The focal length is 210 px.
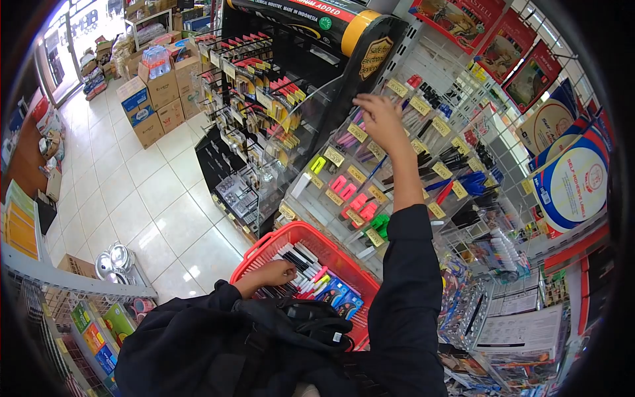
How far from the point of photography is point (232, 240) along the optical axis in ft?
4.570

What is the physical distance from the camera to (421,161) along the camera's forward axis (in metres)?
0.447

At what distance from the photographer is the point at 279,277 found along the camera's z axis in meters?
0.516

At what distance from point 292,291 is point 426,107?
638 mm

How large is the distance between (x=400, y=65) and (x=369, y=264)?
0.591 m

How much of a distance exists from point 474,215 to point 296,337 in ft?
1.688

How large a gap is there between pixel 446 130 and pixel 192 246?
157.1cm

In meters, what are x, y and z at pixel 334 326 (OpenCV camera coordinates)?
(0.049, 0.259, 0.355)

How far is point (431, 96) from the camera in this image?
40.3 cm

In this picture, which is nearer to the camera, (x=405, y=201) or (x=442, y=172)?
(x=405, y=201)

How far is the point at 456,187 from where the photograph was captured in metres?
0.419

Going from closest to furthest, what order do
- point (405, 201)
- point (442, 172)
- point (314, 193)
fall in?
1. point (405, 201)
2. point (442, 172)
3. point (314, 193)

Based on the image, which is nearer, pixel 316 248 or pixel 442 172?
pixel 442 172

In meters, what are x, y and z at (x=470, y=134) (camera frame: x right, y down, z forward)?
(0.418, -0.169, 0.393)

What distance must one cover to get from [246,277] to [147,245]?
1.353m

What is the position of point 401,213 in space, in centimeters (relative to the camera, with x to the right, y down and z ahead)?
(16.2, 2.7, 33.9)

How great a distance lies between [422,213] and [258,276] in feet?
1.318

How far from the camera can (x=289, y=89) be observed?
0.406 metres

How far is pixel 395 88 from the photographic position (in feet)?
1.403

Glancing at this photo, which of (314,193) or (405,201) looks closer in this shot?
(405,201)

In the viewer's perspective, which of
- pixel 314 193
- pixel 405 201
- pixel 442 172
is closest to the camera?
pixel 405 201

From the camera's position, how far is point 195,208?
4.586 ft

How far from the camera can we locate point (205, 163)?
1023mm
